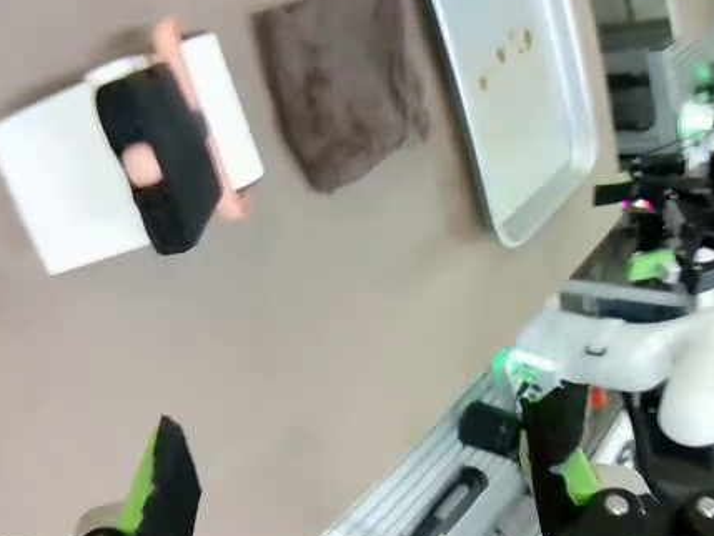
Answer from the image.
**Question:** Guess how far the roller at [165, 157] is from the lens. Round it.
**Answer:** 25 cm

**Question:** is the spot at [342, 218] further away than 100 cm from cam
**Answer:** no

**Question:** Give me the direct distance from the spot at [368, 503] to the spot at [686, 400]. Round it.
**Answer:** 48 cm

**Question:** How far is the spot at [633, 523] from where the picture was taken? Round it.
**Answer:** 9 cm

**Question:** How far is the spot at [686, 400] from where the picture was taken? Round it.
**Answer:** 75 cm

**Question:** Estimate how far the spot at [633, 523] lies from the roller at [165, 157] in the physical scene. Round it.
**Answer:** 23 cm

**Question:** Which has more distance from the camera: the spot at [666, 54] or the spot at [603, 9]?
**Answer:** the spot at [603, 9]

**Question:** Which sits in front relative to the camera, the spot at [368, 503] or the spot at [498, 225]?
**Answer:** the spot at [498, 225]

